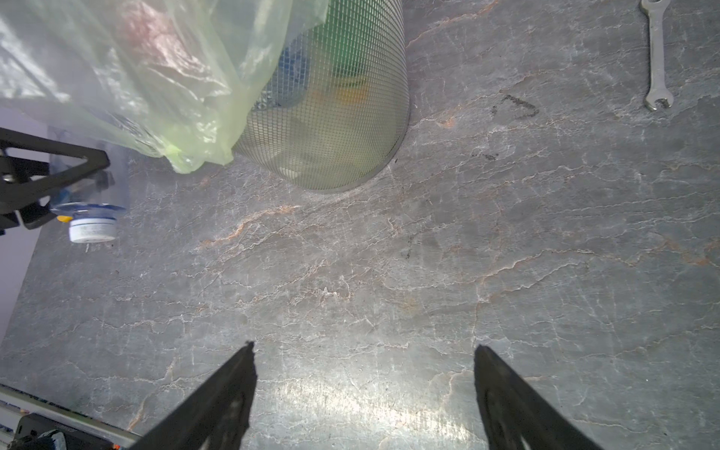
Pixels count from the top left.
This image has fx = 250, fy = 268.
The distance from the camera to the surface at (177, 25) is 8.8 centimetres.
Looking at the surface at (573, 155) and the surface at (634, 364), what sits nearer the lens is the surface at (634, 364).
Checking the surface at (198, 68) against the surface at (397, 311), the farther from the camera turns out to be the surface at (397, 311).
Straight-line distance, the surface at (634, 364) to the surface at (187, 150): 36.7 centimetres.
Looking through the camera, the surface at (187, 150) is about 12.3 centimetres away.
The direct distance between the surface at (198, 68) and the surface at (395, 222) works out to 24.0 centimetres.
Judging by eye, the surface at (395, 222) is 30.7 centimetres from the camera.
